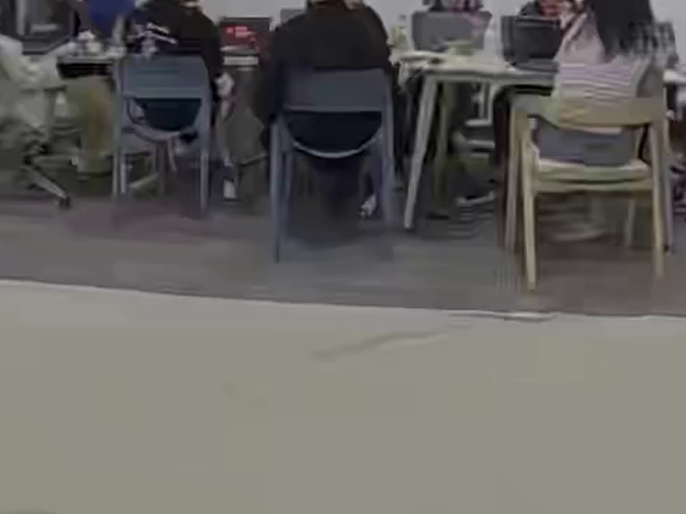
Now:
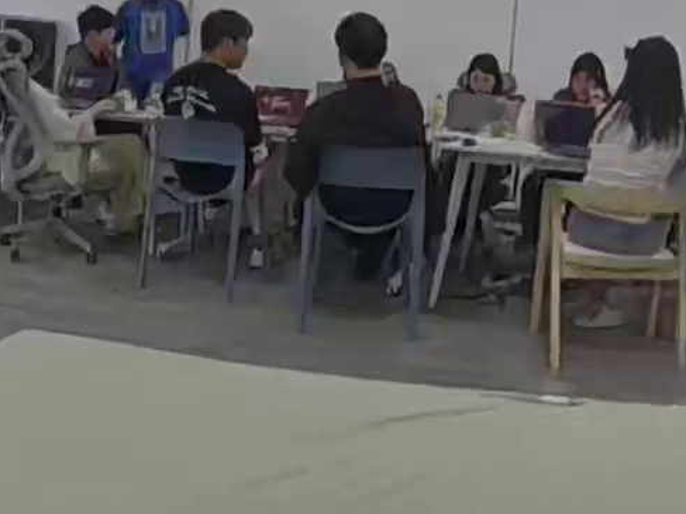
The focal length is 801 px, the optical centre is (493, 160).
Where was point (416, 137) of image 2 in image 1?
[381, 59]
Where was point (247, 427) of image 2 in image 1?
[215, 365]
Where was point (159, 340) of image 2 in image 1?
[136, 282]
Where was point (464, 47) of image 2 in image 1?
out of view
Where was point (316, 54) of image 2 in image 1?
out of view
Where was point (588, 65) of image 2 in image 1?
out of view
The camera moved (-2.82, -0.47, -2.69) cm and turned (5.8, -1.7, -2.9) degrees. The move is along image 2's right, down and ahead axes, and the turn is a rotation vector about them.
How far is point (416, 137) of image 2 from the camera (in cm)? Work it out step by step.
In image 1: (381, 59)
Lens distortion: small
With the camera's turn undone = (381, 59) rotated by (-5.8, 1.7, 2.9) degrees = (409, 136)
Shift in x = 409 - 416 = -7 px, too small to triangulate
Depth ≈ 304.3 cm
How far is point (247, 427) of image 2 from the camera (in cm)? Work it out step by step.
In image 1: (215, 365)
Lens distortion: too large to triangulate
Depth ≈ 115.7 cm
